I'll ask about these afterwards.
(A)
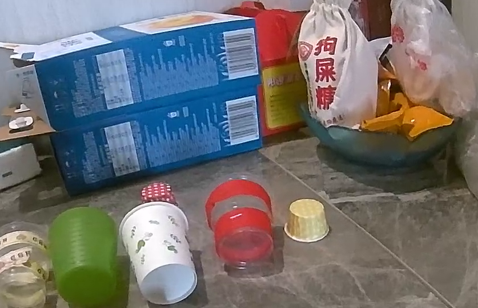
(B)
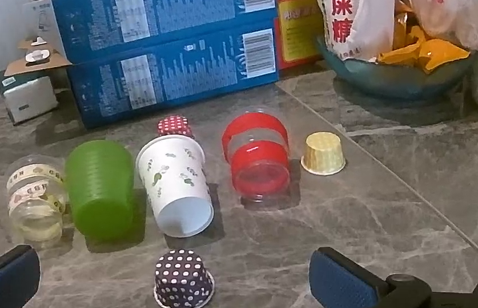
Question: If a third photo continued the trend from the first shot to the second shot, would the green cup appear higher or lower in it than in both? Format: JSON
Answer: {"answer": "higher"}

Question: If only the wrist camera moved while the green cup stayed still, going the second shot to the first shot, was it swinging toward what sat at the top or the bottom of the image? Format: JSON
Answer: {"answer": "the top"}

